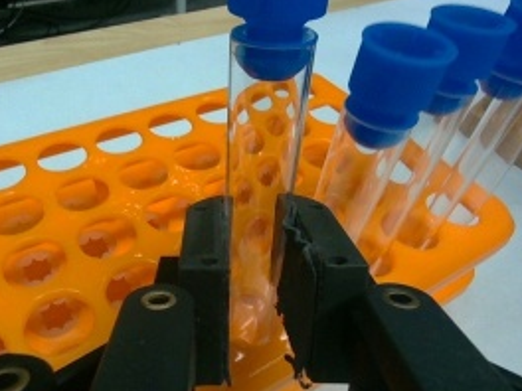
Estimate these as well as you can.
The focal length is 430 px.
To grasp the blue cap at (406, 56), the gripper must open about 0.6 in.
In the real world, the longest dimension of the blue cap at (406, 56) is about 0.9 in.
